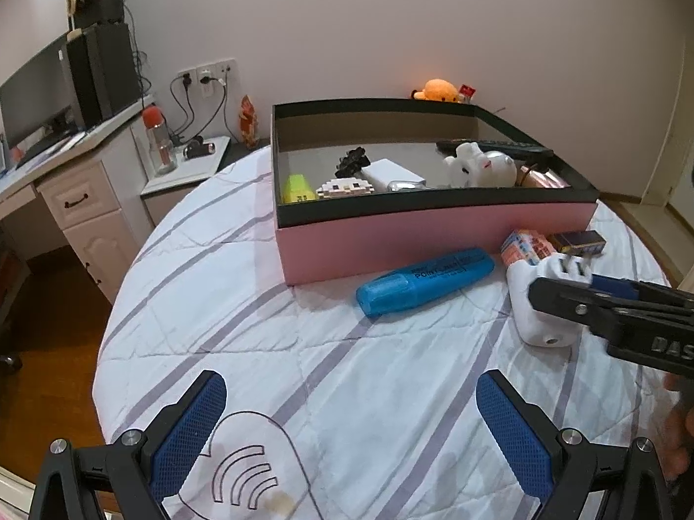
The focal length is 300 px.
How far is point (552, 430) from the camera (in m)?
0.07
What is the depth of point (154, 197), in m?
0.88
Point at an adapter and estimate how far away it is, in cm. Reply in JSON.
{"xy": [538, 321], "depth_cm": 15.0}
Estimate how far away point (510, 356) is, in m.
0.16
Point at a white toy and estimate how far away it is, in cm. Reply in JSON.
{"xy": [479, 166], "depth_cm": 22.8}
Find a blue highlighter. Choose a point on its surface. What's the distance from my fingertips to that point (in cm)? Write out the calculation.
Where the fingertips would meet: at (347, 364), depth ≈ 13.1 cm
Blue highlighter: at (425, 282), depth ≈ 17.8 cm
Ahead = object depth - fingertip depth = 17.8 - 13.1 = 4.7 cm
Right of the fingertips ≈ 4.6 cm
Down from the fingertips ≈ -3.7 cm
Straight-line distance = sqrt(ahead^2 + right^2 + down^2) = sqrt(4.7^2 + 4.6^2 + (-3.7)^2) = 7.5 cm
